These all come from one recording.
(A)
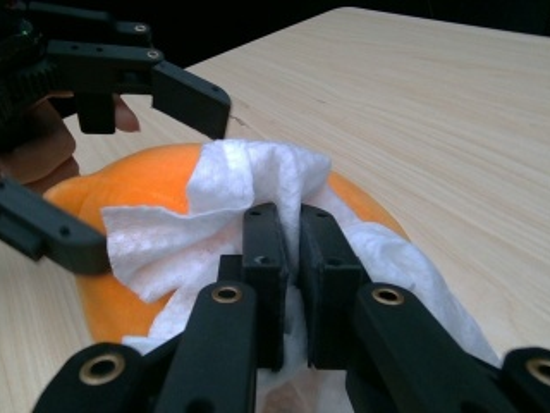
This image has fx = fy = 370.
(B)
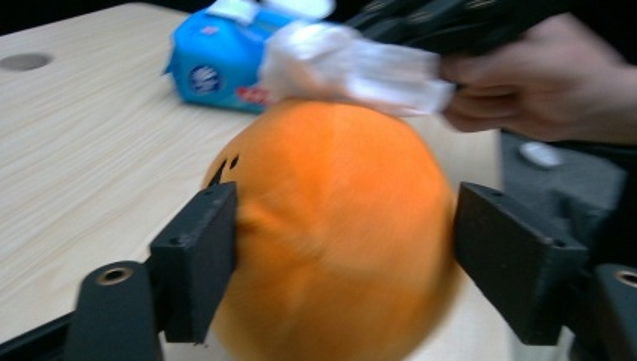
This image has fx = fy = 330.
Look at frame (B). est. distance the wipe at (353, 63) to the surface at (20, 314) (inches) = 8
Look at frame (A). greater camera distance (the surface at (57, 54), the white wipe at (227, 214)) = surface at (57, 54)
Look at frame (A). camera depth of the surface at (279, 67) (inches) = 19
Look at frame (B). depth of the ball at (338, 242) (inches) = 3
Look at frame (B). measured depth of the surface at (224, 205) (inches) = 3
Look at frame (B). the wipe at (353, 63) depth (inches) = 5
